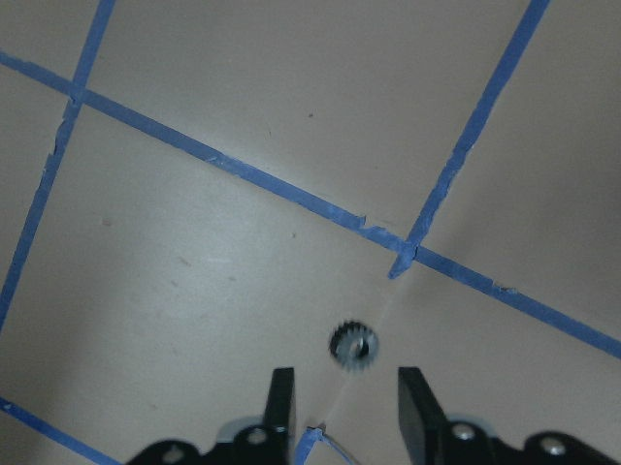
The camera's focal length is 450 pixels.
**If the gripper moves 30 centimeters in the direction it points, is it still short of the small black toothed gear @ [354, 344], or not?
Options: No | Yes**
No

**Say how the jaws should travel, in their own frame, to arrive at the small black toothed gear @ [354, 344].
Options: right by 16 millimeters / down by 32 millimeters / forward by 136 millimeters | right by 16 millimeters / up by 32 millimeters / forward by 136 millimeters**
right by 16 millimeters / down by 32 millimeters / forward by 136 millimeters

